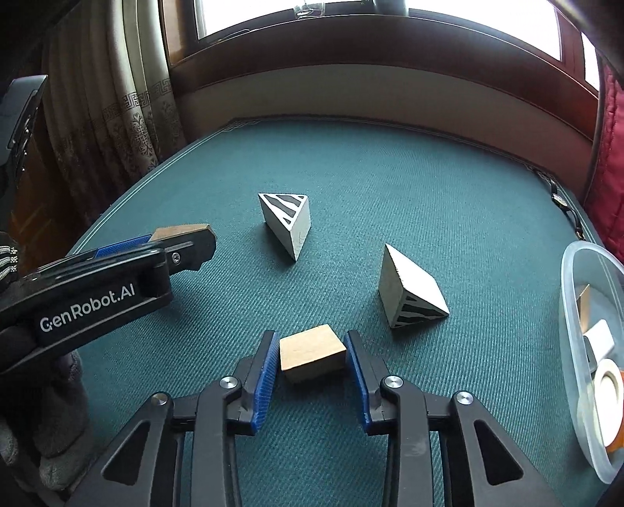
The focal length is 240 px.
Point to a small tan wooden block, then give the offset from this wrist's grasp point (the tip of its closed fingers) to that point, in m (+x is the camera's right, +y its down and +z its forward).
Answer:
[312, 351], offset (-0.002, 0.000, -0.018)

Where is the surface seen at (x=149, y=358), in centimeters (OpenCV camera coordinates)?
(-11.3, 5.8, 13.0)

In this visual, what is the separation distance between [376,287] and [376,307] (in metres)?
0.015

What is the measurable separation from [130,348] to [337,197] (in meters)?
0.223

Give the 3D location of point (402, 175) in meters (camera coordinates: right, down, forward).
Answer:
(0.101, -0.113, 0.245)

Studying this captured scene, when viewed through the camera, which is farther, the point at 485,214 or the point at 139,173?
the point at 139,173

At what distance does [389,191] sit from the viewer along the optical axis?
22.4cm

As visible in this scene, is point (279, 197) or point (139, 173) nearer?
point (279, 197)

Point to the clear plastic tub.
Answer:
(573, 281)

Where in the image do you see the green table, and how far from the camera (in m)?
(410,176), 0.244 m

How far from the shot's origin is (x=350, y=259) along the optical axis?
170 mm

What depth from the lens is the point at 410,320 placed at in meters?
0.129

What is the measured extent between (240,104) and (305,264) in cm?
54.0

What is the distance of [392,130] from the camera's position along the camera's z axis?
1.147ft

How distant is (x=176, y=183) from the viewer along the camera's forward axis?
0.972 ft

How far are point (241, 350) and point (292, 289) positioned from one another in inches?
2.04

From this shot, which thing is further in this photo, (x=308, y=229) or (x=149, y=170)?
(x=149, y=170)

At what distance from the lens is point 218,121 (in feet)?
1.712

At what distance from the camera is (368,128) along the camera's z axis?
0.360m

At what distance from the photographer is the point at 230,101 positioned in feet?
1.533
